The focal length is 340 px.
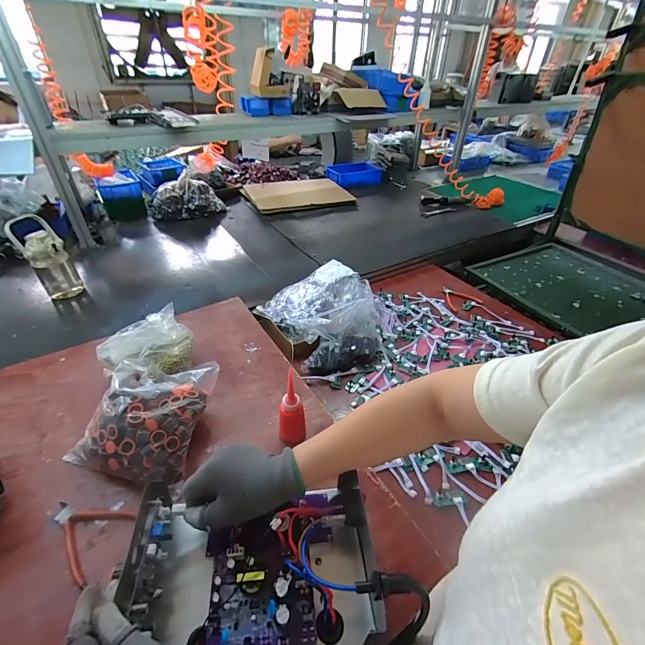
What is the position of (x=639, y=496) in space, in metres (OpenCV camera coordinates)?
(0.164, 0.090, 0.175)

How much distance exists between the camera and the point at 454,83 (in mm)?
2086

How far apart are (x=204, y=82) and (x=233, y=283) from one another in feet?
3.43

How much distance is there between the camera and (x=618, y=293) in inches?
49.37

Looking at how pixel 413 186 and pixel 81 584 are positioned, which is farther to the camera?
pixel 413 186

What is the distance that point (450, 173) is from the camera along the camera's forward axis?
1750 millimetres

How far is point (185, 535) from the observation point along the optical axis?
385 millimetres

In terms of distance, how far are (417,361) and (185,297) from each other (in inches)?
28.77

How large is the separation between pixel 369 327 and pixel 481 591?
74.8cm

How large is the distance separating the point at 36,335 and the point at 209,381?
24.41 inches

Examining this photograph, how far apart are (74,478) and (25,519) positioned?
73 millimetres

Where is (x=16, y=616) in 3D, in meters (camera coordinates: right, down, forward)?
(-0.376, 0.361, 0.417)

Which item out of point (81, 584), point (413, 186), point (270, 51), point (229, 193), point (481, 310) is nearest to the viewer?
point (81, 584)

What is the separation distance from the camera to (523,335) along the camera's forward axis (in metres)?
1.02

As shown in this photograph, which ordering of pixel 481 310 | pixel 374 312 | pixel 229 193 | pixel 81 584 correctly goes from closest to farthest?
pixel 81 584 < pixel 374 312 < pixel 481 310 < pixel 229 193

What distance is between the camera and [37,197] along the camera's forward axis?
1.31 meters

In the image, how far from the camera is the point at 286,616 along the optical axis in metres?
0.30

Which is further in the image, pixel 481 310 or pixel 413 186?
pixel 413 186

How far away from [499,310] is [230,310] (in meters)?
0.86

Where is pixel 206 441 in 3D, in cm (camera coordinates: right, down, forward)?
(-21.1, 21.7, 61.8)

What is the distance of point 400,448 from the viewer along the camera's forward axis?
37.1 cm

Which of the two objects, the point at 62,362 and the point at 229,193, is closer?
the point at 62,362

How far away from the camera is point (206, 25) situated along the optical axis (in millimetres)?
1345
